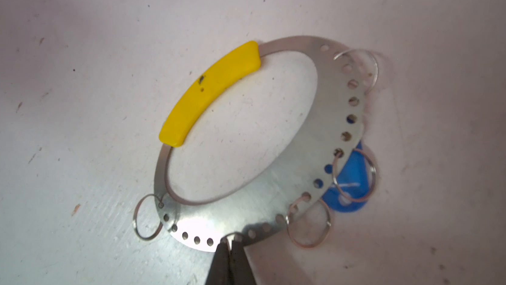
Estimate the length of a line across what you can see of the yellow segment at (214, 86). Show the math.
Actual span: about 8.3 cm
Endpoints: (160, 140), (257, 44)
Span in the image = sqrt((257 - 160)^2 + (140 - 44)^2) = 136 px
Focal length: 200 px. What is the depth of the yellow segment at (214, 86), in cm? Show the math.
Distance = focal length * actual span / span in the image = 200 * 8.3 / 136 = 12.2 cm
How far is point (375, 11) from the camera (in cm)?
11.2
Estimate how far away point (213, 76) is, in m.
0.129
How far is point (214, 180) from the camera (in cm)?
12.1
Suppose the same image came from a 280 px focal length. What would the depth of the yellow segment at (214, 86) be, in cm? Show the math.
Distance = focal length * actual span / span in the image = 280 * 8.3 / 136 = 17.1 cm
